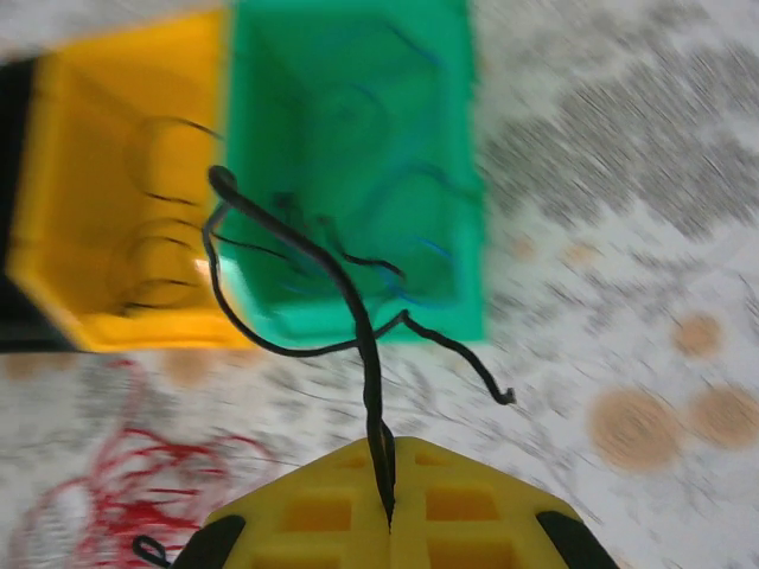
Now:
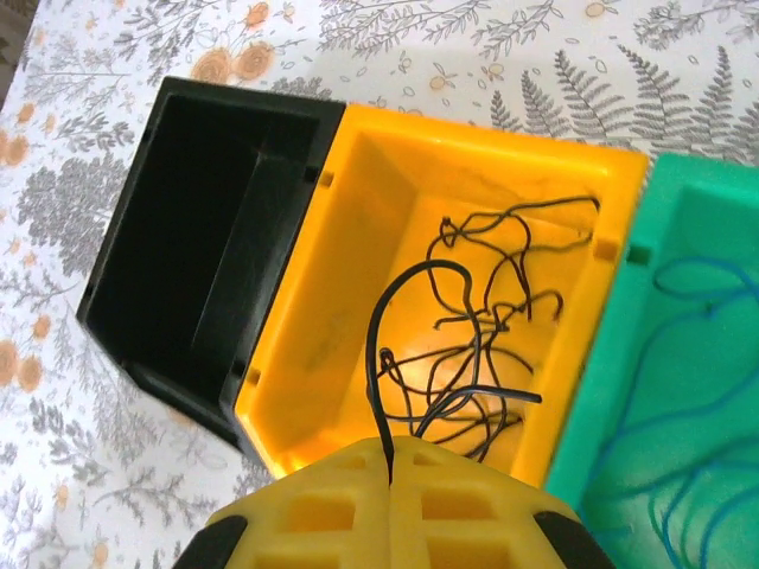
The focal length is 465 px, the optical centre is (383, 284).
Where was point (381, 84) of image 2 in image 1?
hidden
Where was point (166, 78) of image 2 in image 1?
out of view
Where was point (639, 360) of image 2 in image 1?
[319, 160]
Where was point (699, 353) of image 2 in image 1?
[349, 140]
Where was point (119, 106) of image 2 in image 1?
out of view
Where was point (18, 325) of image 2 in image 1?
out of view
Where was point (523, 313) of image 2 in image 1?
hidden
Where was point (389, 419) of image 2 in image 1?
[180, 282]
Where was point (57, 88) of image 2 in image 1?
out of view
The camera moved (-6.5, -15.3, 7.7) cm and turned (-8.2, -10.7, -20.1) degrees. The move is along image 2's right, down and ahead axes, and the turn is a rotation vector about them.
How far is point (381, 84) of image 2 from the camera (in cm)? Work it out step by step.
In image 1: hidden, so can't triangulate
Depth by eye ~ 28.8 cm
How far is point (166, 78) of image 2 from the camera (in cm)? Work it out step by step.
In image 1: out of view, so can't triangulate
Depth by eye ~ 24.9 cm
